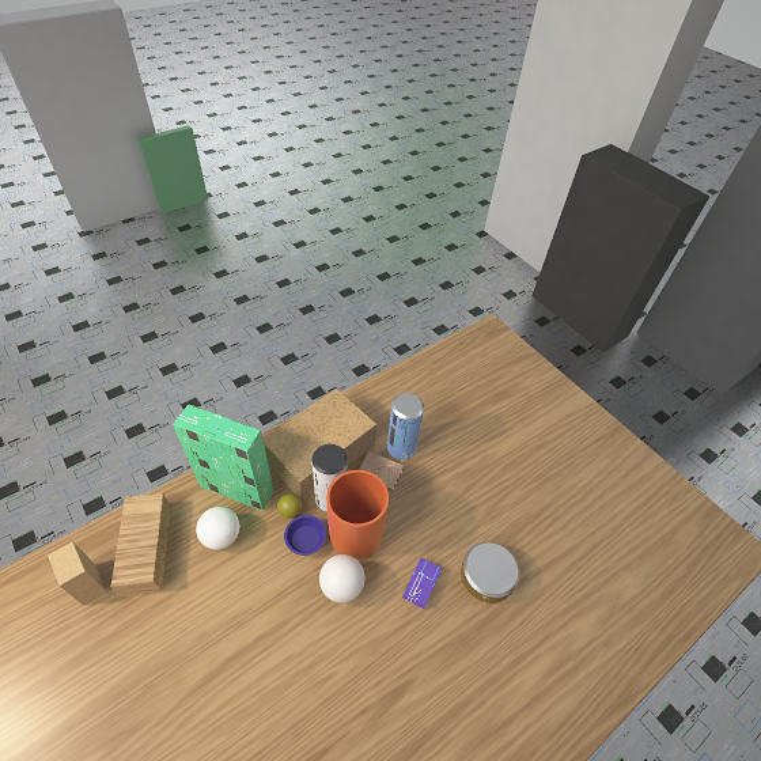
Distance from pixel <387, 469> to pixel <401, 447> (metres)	0.05
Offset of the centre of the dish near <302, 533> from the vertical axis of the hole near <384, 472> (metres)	0.17
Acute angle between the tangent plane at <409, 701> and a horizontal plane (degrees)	0
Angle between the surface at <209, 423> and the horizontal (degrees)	0
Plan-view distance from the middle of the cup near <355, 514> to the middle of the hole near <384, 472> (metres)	0.12
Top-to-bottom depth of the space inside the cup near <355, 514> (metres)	0.12
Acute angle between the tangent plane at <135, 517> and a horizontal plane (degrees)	0
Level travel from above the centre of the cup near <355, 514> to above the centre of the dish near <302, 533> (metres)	0.08
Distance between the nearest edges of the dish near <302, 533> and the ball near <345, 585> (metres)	0.03
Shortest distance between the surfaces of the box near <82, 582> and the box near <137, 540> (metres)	0.02
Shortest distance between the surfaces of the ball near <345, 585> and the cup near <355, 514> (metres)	0.01
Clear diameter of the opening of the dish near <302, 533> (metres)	0.06
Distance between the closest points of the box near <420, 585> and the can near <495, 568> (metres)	0.03
